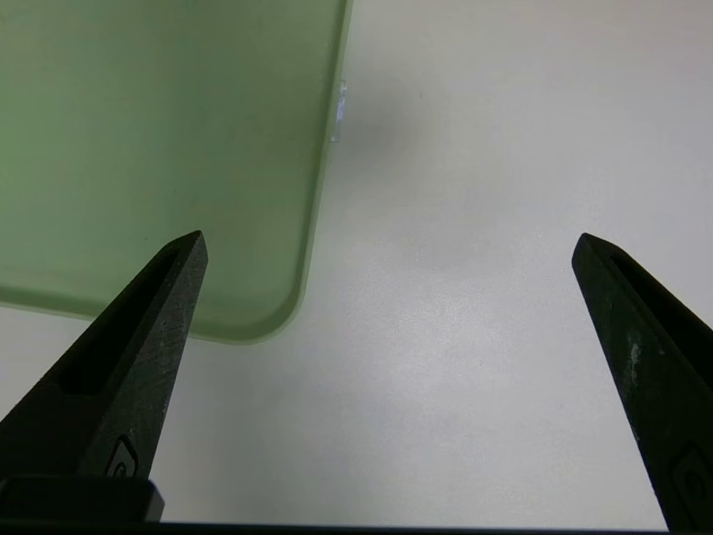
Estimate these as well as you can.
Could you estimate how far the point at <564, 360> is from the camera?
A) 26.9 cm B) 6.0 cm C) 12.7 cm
A)
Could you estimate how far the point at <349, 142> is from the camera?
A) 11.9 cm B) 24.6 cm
B)
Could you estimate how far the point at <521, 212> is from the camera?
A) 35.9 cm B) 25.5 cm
B)
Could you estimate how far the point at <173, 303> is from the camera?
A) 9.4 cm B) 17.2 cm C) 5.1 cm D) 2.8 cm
A)
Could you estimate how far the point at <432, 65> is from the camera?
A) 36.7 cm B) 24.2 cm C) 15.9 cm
B)
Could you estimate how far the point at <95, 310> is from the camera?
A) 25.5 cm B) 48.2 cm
A)
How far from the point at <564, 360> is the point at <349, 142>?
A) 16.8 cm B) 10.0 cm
A)
